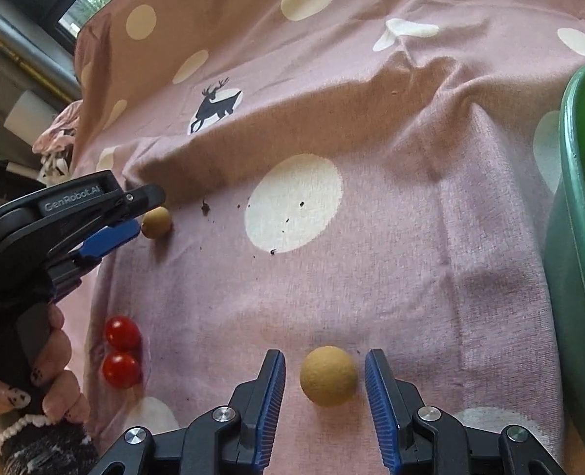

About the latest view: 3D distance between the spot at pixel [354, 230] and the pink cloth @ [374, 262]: 2.4 centimeters
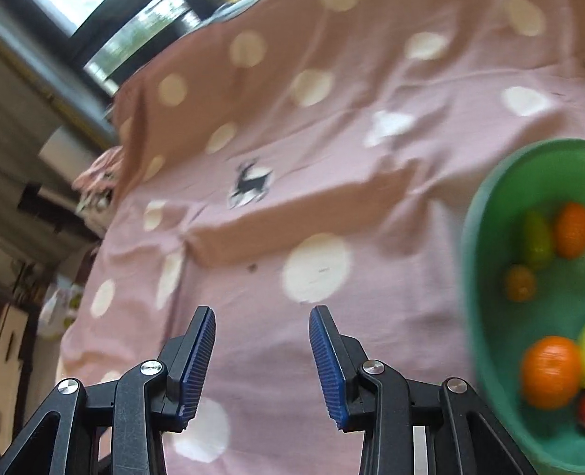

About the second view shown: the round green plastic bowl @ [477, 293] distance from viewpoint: 12.3 centimeters
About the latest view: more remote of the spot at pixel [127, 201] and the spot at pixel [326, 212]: the spot at pixel [127, 201]
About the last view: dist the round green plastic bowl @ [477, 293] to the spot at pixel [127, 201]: 64.5 centimeters
